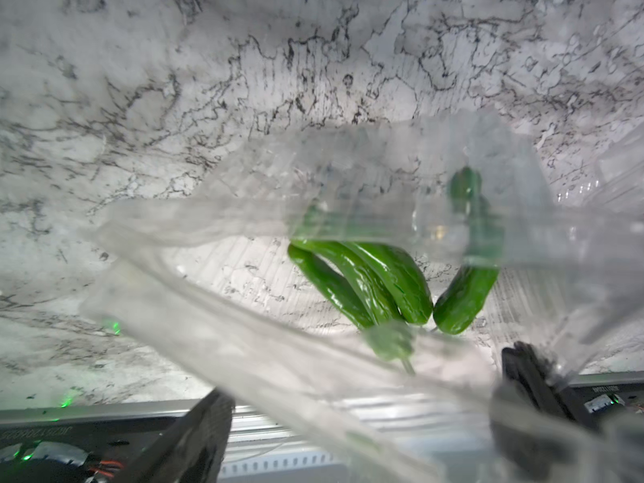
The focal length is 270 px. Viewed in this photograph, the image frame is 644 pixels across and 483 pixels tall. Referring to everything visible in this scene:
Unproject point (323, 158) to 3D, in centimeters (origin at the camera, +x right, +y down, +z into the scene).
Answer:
(0.2, -4.3, 15.2)

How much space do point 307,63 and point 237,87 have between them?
35 mm

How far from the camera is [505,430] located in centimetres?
7.7

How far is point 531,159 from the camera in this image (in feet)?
0.519

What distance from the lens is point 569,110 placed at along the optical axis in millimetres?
145

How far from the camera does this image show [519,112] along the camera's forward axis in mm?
145

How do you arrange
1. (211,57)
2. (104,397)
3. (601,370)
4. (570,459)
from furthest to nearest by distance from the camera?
(601,370)
(104,397)
(211,57)
(570,459)

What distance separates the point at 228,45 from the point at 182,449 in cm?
14.3

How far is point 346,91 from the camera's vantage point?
0.453 ft

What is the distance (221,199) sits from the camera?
15.8 cm

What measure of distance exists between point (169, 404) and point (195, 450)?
20.6cm

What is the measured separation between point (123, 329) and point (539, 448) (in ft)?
0.771

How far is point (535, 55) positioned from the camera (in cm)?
13.2

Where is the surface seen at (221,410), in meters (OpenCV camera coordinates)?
(-0.032, 0.051, 0.091)

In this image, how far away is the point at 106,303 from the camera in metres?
0.190

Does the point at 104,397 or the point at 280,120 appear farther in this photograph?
the point at 104,397

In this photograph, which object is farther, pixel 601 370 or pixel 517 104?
pixel 601 370
